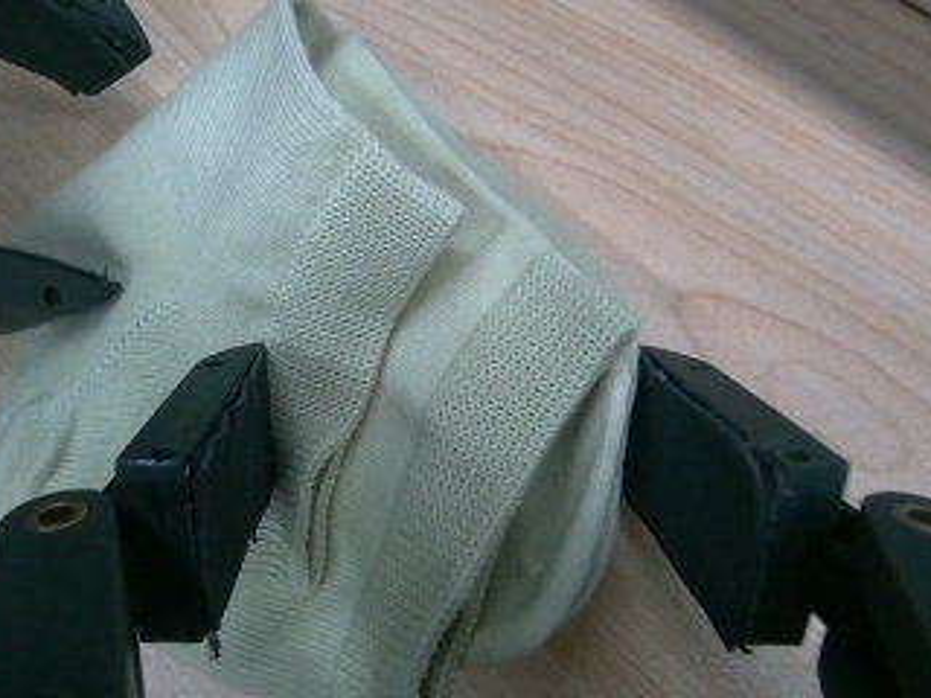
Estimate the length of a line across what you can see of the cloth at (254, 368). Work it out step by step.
Real size ≈ 9.9 cm
Edges: (62, 190), (542, 636)
Size in pixels = sqrt((542 - 62)^2 + (636 - 190)^2) = 655 px
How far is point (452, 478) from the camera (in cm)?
7.9
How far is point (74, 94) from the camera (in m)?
0.131
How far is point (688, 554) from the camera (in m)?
0.076
